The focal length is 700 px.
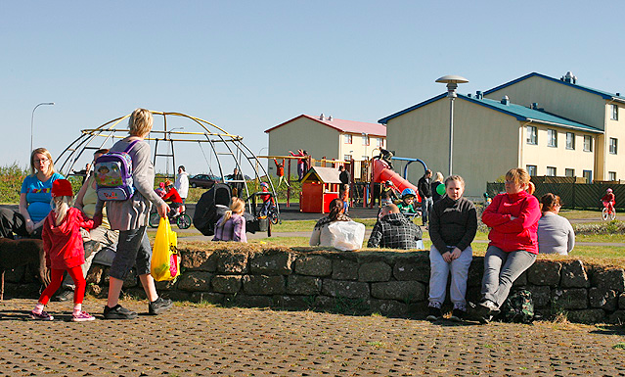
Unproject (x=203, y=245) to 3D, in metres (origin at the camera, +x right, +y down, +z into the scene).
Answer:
(-1.20, 0.63, 7.79)

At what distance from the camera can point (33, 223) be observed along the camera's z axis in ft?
25.6

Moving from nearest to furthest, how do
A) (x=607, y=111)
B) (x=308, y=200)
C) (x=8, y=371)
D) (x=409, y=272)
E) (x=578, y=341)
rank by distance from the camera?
(x=8, y=371), (x=578, y=341), (x=409, y=272), (x=308, y=200), (x=607, y=111)

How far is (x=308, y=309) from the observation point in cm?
722

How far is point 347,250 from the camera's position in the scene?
7.32 meters

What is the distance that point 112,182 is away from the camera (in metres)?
6.26

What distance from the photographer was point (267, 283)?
291 inches

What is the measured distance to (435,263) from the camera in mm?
6930

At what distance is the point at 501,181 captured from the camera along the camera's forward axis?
1475 inches

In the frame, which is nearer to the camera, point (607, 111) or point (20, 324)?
point (20, 324)

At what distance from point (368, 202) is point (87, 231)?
2732 cm

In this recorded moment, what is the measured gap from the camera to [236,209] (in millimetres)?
9258

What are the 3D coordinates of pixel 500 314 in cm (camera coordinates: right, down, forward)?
(180, 121, 673)

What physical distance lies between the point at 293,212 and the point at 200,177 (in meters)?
22.8

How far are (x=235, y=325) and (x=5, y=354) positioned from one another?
6.44 feet

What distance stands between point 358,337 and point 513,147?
124 ft

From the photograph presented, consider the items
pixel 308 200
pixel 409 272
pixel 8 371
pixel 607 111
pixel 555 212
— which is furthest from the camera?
pixel 607 111

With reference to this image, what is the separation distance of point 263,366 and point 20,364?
5.45 ft

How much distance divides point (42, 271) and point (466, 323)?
4.30 m

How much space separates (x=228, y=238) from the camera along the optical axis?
358 inches

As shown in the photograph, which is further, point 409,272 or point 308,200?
point 308,200

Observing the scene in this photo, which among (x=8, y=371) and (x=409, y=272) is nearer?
(x=8, y=371)

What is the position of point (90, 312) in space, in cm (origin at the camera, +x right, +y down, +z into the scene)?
(-215, 120, 680)
